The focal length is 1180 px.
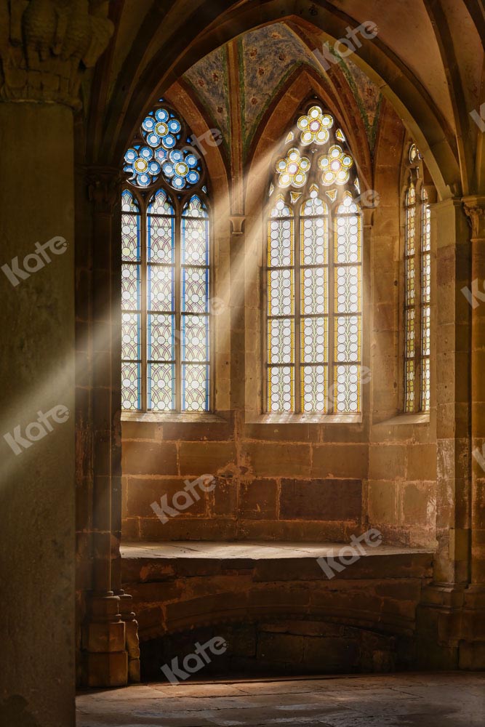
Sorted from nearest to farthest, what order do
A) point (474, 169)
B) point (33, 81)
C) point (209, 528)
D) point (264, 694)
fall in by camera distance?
point (33, 81) < point (264, 694) < point (474, 169) < point (209, 528)

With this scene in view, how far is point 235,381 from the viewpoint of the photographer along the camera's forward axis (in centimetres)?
1545

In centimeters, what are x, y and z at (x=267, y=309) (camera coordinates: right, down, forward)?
(33, -72, 1573)

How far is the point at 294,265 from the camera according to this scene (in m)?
15.7

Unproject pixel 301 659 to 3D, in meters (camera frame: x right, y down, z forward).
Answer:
(0.67, 3.34, 13.29)

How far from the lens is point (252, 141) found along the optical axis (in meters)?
15.8

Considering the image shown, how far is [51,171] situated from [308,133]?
10.4 meters

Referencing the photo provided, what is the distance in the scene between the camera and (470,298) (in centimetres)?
1238

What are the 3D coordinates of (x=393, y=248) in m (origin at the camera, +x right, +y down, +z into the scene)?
(1.92, -1.45, 14.94)

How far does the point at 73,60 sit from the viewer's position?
5785 mm

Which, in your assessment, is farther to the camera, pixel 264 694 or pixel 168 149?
pixel 168 149

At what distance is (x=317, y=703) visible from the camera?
9.77 meters

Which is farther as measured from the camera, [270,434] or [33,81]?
[270,434]

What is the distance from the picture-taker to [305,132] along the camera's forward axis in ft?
51.8

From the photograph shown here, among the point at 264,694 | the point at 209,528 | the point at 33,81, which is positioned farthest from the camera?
the point at 209,528

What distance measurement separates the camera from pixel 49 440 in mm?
5648

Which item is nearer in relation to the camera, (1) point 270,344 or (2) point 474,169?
(2) point 474,169

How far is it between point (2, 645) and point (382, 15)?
8.75 meters

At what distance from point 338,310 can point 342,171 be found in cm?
186

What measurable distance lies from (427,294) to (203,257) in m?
3.14

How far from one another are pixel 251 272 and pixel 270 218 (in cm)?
80

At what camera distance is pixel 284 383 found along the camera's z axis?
51.1 feet

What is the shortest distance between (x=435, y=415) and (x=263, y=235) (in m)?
3.70
